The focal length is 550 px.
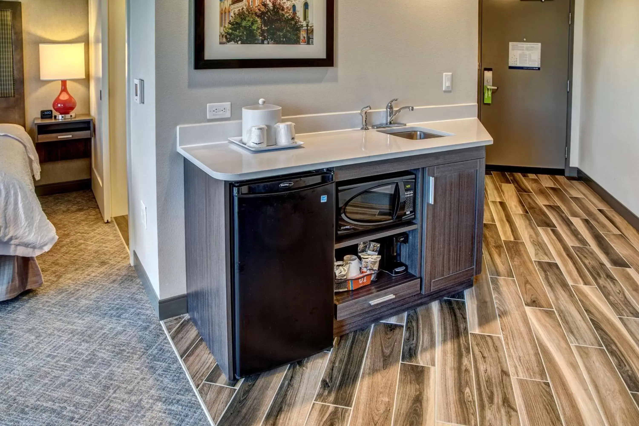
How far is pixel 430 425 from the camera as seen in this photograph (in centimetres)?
192

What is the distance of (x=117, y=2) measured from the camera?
374cm

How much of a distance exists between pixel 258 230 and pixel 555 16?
15.2 feet

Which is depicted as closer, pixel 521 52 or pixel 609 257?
pixel 609 257

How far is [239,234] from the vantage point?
79.1 inches

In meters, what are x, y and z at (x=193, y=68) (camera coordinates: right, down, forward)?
(-0.56, -0.64, 2.43)

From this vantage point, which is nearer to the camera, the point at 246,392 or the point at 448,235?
the point at 246,392

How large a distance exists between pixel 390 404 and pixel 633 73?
11.4 feet

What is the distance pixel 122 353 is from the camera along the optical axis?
93.5 inches

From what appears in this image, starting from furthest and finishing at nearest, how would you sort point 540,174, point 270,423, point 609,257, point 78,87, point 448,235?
point 540,174 > point 78,87 > point 609,257 > point 448,235 > point 270,423

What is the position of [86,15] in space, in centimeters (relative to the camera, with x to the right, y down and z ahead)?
(-198, -168, 465)

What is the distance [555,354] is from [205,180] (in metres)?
1.66

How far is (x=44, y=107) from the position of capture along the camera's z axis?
182 inches

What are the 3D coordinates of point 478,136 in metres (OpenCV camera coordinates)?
(0.82, -0.39, 2.82)

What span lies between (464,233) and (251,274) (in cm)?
127

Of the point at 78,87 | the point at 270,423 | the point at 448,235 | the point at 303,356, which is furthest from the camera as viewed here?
the point at 78,87

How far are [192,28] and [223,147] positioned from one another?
533mm

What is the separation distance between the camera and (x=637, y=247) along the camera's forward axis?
3.61 m

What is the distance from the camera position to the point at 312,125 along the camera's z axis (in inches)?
111

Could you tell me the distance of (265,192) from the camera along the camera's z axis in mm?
2023

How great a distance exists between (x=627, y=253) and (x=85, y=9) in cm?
457

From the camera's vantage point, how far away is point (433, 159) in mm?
2598

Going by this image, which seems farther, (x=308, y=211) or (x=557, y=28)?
(x=557, y=28)
